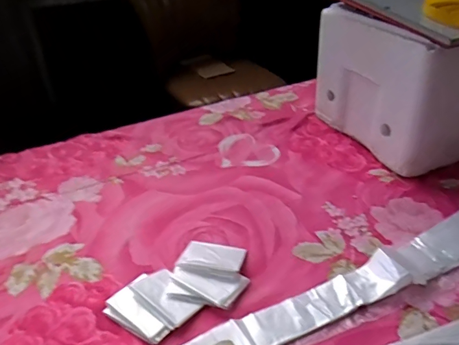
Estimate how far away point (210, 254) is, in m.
0.59
